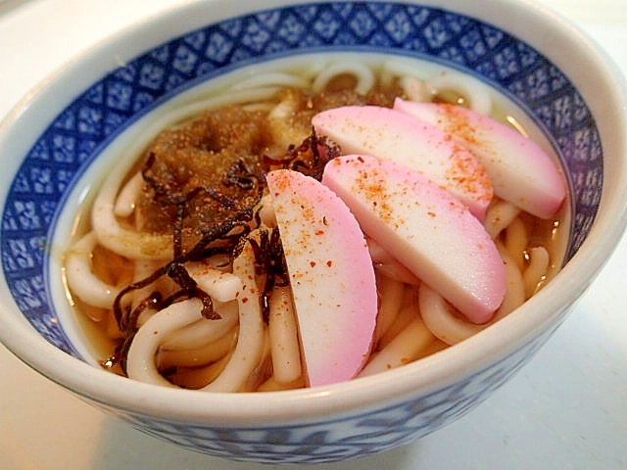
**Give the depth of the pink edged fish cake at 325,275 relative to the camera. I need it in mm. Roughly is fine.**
223

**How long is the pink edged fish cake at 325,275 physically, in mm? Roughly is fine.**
48

